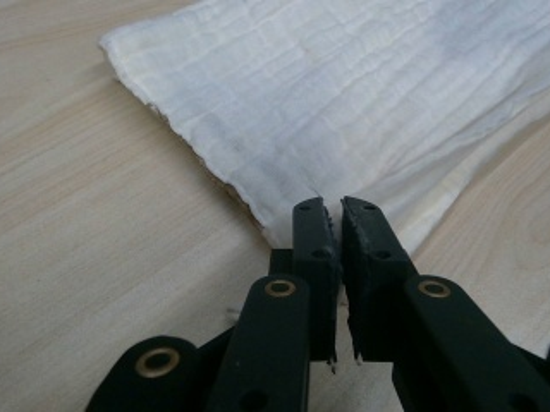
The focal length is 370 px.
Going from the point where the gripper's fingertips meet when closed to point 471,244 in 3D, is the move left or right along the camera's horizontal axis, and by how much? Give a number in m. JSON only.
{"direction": "right", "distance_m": 0.052}

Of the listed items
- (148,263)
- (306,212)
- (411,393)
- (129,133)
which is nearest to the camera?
(411,393)

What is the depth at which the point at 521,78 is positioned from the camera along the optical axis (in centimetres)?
16.8

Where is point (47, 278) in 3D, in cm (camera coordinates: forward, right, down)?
(11.5, -6.8, 2.2)

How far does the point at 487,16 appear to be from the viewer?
0.19 metres

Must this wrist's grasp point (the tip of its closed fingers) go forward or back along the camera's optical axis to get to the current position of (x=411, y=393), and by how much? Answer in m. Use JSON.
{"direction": "back", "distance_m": 0.047}

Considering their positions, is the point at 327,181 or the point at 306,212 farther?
the point at 327,181

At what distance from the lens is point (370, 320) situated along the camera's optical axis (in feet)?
0.25

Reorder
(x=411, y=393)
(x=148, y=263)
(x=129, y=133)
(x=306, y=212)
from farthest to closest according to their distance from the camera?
(x=129, y=133)
(x=148, y=263)
(x=306, y=212)
(x=411, y=393)

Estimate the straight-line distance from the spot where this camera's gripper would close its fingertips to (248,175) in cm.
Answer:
3.1

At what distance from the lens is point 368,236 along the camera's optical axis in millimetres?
83

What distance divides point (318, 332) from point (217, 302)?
46 millimetres

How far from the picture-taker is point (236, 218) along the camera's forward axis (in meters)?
0.13

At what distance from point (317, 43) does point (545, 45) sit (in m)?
0.12

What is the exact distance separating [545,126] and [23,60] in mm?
221

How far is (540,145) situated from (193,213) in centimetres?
14.5

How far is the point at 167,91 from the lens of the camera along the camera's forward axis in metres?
0.14

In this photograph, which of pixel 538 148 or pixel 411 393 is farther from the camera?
pixel 538 148

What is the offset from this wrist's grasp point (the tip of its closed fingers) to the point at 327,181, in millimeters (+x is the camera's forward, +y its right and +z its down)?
(9, 0, -16)

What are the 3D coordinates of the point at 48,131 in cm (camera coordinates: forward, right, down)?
(14.1, -8.2, -2.7)

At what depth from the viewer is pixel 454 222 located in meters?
0.13

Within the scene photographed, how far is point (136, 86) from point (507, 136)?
0.15 metres

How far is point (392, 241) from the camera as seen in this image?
3.17 inches

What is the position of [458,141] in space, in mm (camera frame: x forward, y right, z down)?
(146, 74, -26)

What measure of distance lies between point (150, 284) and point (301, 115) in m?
0.08

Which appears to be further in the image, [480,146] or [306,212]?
[480,146]

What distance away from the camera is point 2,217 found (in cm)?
12.4
